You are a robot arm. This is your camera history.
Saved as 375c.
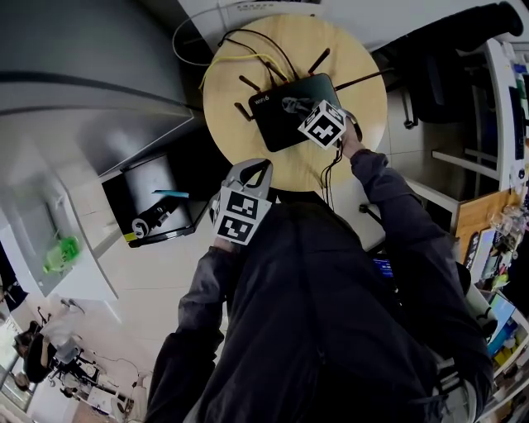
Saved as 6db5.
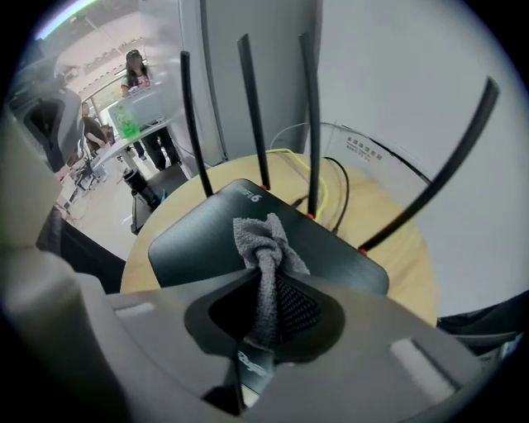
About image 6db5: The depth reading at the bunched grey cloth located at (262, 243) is 4.3 in.
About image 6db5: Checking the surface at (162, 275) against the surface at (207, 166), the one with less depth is the surface at (162, 275).
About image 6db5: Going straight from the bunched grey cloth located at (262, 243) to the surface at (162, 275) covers 4.7 in.
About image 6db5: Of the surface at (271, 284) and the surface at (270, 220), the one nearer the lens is the surface at (271, 284).
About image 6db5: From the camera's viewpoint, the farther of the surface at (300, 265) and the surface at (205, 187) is the surface at (205, 187).
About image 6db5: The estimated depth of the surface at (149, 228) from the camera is 7.4 in.
